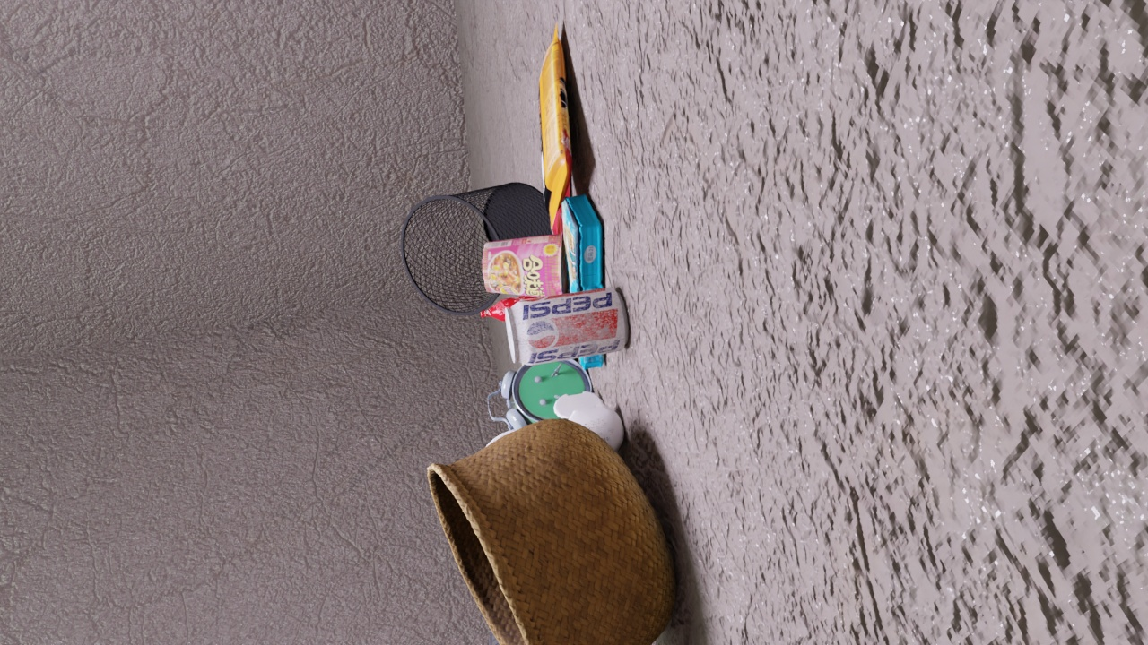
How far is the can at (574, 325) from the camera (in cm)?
97.8
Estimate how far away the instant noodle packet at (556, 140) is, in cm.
110.1
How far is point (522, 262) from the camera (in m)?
1.087
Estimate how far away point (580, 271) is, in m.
1.080
